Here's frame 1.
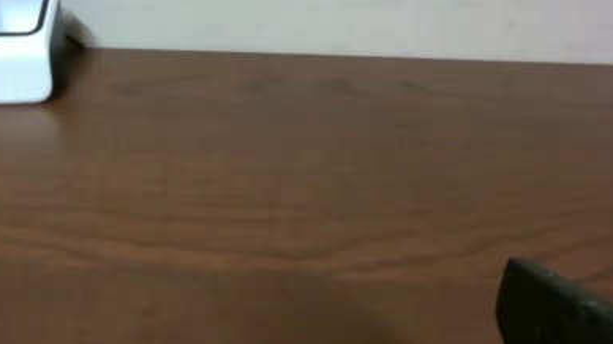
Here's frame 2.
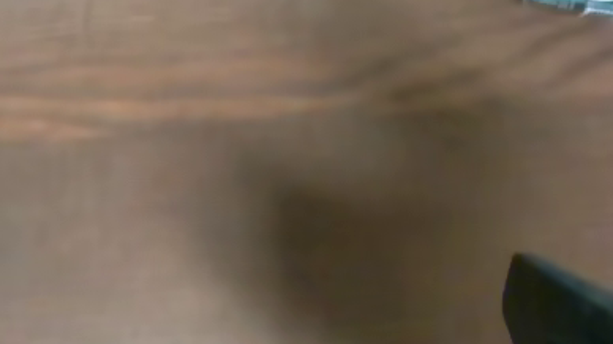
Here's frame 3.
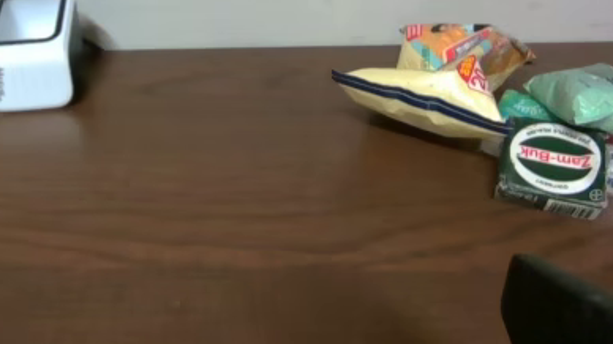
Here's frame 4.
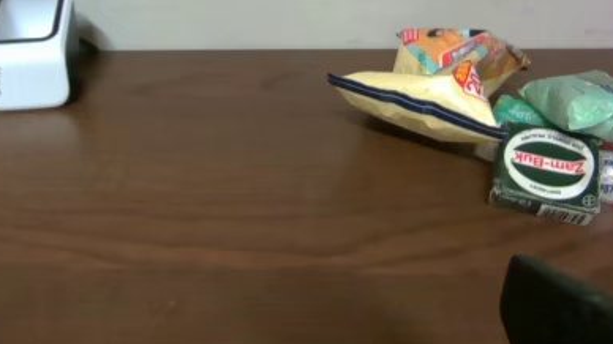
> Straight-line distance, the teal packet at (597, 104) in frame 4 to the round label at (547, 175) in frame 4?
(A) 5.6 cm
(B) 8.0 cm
A
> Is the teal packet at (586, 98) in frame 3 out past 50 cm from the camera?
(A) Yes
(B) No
B
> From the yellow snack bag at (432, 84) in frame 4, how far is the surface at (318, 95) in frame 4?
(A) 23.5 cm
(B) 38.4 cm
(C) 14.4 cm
C
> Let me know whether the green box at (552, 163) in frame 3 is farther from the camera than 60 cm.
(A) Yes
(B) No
B
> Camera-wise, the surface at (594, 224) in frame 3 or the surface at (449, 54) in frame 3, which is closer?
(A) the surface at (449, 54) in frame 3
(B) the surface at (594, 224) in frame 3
B
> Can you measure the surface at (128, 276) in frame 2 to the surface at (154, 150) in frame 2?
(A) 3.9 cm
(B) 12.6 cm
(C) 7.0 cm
C
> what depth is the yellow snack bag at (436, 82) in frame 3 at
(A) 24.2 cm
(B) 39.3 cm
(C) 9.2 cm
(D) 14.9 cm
B
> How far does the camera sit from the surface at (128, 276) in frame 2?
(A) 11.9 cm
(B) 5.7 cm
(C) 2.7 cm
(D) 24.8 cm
D
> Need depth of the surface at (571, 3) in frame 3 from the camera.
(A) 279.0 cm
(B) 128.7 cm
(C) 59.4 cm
C
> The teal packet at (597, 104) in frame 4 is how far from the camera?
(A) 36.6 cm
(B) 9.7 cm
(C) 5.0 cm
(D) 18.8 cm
A
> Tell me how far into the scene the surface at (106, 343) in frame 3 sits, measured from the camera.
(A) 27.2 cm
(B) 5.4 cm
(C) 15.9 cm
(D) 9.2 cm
A
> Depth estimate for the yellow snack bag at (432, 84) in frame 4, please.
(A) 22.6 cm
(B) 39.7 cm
B
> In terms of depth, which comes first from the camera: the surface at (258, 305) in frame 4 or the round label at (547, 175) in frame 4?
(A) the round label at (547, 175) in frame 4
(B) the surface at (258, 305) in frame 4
B
